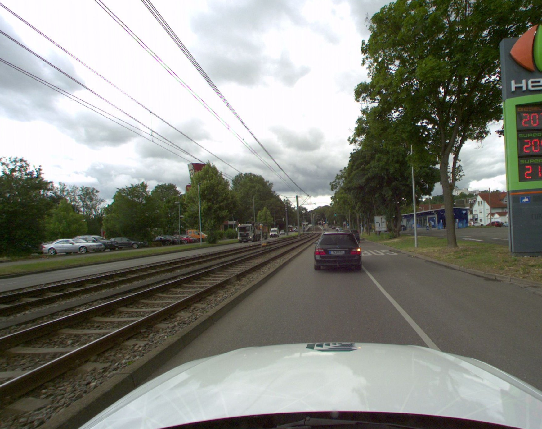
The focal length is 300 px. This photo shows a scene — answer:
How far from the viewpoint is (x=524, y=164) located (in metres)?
8.99

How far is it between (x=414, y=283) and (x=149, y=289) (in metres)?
7.30

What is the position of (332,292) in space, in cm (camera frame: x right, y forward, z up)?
(153, 710, -186)

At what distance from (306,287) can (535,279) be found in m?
5.85

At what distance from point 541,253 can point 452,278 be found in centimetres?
367

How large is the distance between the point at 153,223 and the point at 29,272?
78.6ft

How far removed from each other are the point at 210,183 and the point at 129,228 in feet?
37.9

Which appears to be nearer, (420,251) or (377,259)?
(377,259)

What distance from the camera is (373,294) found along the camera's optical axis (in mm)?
6562

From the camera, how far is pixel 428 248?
52.4 feet

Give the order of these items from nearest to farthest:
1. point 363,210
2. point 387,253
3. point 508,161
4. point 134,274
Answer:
1. point 508,161
2. point 134,274
3. point 387,253
4. point 363,210

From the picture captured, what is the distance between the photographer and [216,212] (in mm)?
45679

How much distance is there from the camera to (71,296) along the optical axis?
27.7ft

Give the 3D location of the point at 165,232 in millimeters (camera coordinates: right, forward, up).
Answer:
(-18592, 59989, -3371)

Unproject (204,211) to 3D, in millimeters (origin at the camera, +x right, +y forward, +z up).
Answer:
(-8639, 44226, 356)

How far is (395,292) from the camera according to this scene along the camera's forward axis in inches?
264

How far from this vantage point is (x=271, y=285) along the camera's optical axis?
8.39 m

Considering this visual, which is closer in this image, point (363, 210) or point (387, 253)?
point (387, 253)

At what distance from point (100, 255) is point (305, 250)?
57.1ft

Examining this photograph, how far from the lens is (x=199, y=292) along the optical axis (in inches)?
274

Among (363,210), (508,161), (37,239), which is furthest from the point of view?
(363,210)

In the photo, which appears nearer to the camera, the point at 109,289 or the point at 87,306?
the point at 87,306

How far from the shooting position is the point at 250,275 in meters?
10.1
